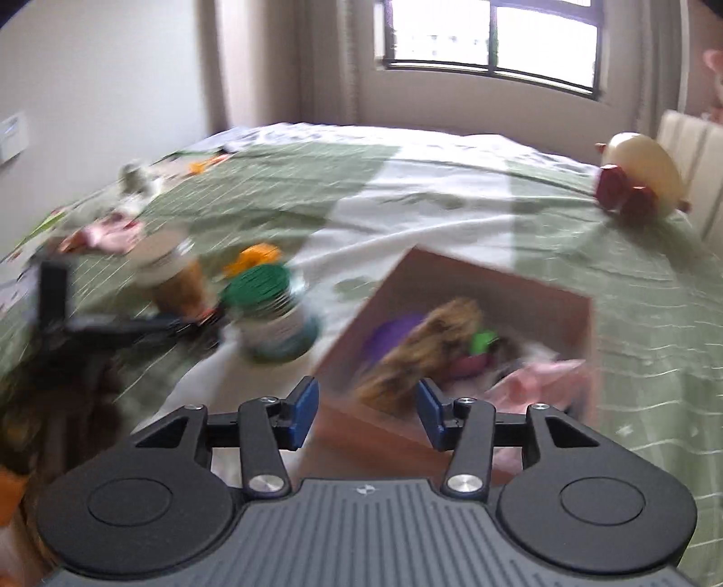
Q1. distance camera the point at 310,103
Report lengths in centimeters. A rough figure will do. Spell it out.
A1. One hundred ninety-nine centimetres

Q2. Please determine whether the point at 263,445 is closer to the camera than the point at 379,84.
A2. Yep

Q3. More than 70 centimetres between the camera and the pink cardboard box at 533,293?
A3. Nope

